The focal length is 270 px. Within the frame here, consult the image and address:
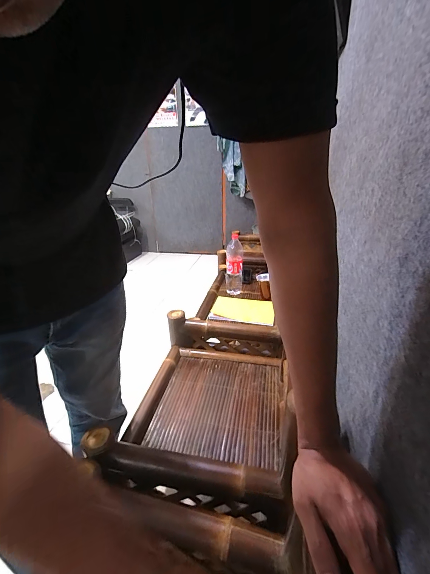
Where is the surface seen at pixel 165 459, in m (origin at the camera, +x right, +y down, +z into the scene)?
(-0.108, 0.377, 0.600)

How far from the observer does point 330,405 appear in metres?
0.342

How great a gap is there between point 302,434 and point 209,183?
265.3 cm

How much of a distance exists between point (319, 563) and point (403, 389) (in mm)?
181

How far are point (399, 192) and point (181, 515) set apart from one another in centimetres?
62.1

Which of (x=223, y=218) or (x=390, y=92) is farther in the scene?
(x=223, y=218)

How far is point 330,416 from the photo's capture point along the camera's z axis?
342mm

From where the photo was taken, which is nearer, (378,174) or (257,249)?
(378,174)

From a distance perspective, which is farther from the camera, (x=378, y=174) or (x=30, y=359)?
(x=30, y=359)

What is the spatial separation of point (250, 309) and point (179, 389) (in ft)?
1.859

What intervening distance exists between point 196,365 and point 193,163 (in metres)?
2.184

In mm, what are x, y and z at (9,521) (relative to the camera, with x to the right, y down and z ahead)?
(-156, 178, 209)

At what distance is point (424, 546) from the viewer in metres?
0.231

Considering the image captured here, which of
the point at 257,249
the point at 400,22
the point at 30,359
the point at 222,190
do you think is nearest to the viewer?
the point at 400,22

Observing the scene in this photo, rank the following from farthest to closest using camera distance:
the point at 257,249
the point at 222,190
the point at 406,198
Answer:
1. the point at 222,190
2. the point at 257,249
3. the point at 406,198

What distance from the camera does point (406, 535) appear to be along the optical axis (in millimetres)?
262

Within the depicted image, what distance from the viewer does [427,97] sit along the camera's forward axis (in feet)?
0.908

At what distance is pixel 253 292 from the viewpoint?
1.491 m

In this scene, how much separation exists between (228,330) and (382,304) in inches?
29.53

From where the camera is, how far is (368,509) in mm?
278

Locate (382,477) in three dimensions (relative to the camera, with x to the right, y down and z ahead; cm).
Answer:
(19.2, 21.8, 31.6)

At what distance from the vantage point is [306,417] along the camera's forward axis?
330 mm

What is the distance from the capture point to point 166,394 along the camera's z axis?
92.9 cm
